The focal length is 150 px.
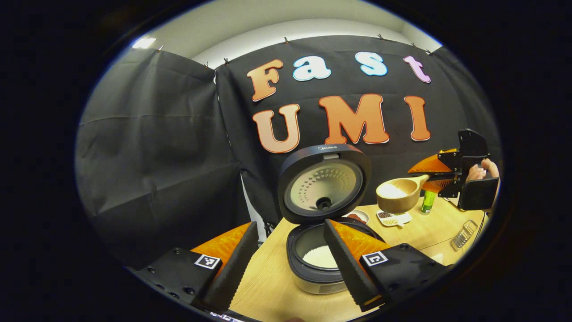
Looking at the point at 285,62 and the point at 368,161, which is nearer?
the point at 368,161

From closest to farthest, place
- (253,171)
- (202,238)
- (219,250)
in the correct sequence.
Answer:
(219,250), (202,238), (253,171)

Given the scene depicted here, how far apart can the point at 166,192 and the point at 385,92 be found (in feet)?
4.060

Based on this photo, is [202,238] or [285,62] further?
[285,62]

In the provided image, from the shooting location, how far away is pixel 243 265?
0.278 ft

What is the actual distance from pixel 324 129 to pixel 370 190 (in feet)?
1.527

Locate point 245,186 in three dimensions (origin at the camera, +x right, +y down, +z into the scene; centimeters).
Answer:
(-32.4, 20.5, 110.8)

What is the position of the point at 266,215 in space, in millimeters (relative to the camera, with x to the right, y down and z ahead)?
(-170, 506, 1158)

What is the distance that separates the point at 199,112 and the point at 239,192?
0.723 m

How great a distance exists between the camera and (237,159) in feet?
3.438

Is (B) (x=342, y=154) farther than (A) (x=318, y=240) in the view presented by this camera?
No

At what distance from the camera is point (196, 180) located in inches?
26.13

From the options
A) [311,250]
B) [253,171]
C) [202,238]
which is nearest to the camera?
[311,250]

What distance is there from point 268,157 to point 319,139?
37.4 cm

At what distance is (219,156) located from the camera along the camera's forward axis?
882 mm

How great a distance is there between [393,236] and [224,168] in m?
1.034

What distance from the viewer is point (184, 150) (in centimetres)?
61.8

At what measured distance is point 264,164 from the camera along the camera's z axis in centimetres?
102.3

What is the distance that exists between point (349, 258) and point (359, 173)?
279mm

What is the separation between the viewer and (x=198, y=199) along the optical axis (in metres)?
0.647

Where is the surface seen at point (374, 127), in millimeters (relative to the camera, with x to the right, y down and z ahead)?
(462, -217, 621)

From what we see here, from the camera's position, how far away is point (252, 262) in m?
0.391

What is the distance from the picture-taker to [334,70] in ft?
2.079
